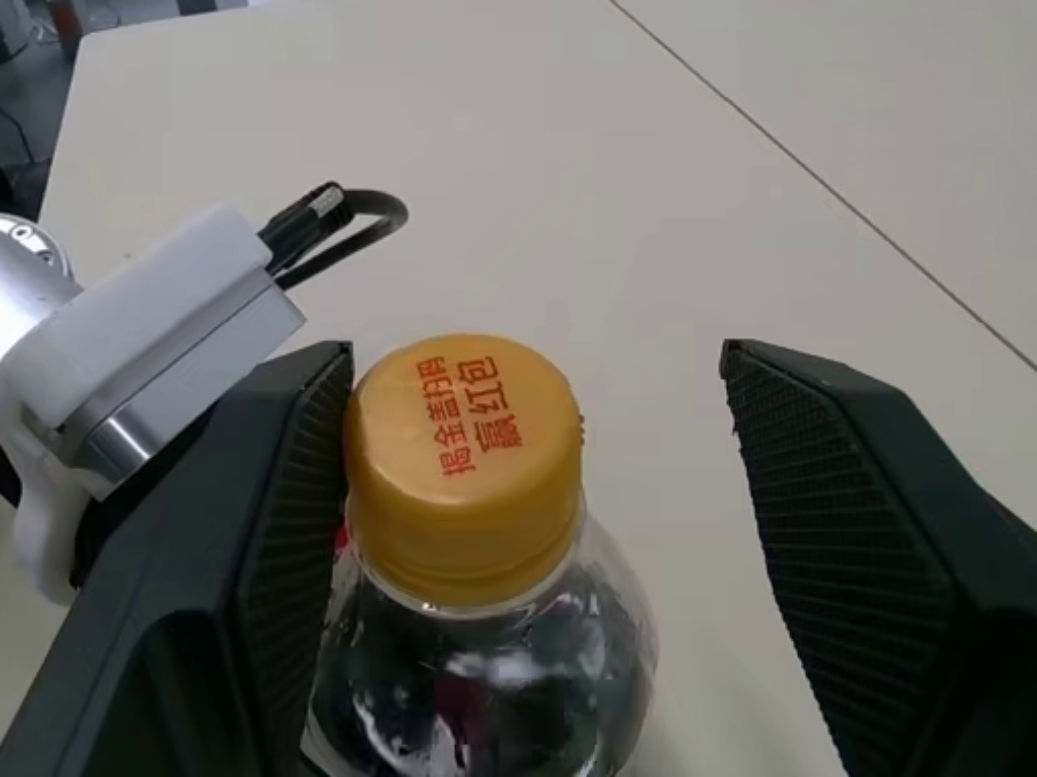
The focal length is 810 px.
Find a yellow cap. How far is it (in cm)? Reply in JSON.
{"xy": [463, 433], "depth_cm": 9.0}
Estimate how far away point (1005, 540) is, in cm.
6.2
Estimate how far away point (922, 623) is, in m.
0.06
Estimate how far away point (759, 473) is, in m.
0.09
